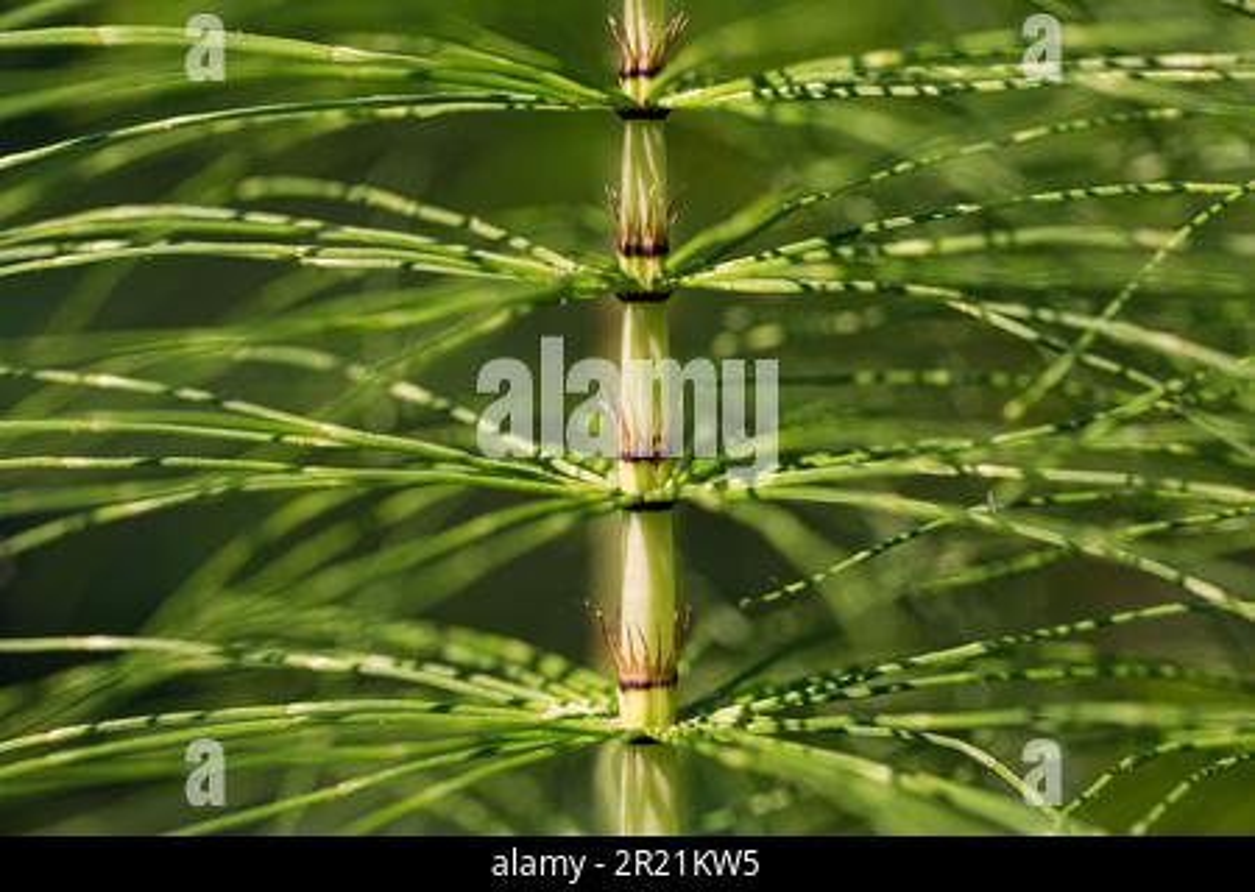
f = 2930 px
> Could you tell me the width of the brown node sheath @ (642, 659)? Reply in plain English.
Side to side, the width of the brown node sheath @ (642, 659) is about 1.2 cm.
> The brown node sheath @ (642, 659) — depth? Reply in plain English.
The brown node sheath @ (642, 659) sits 47.6 cm from the camera.
